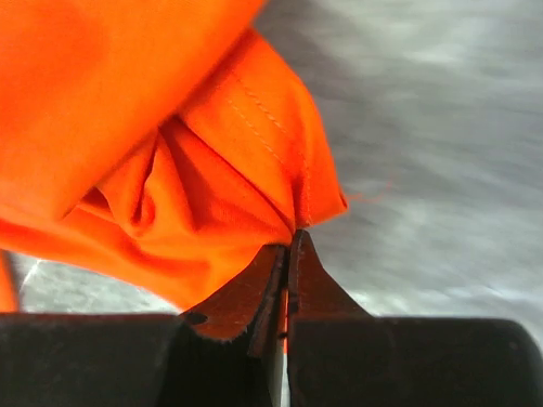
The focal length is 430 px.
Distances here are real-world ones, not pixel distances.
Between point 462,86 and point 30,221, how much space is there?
0.590ft

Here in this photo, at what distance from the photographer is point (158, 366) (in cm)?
3.3

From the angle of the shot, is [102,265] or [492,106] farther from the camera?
[102,265]

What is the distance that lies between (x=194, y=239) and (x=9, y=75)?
8.5 centimetres

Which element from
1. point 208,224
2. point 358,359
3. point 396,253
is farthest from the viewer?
point 396,253

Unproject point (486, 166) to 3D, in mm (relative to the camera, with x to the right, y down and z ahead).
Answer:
(84, -15, 160)

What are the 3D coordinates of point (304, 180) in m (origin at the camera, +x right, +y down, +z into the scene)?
(0.012, -0.009, 0.156)

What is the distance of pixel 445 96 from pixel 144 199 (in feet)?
0.387

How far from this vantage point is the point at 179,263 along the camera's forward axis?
7.21 inches

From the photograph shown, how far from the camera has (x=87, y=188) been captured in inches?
6.43

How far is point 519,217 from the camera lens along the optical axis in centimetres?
17.1

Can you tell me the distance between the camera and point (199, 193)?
16.1cm

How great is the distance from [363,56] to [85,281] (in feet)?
0.607

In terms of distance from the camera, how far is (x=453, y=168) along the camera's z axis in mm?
163

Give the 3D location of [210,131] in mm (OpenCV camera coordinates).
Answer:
(-22, -26, 156)

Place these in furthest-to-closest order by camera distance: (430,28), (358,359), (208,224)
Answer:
1. (208,224)
2. (430,28)
3. (358,359)

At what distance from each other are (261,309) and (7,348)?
5.2cm

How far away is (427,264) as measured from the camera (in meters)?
0.193

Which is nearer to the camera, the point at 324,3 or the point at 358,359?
the point at 358,359

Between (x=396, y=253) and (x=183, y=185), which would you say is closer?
(x=183, y=185)

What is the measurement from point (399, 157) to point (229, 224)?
7.1 cm

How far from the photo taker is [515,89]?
142 millimetres

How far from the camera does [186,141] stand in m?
0.162
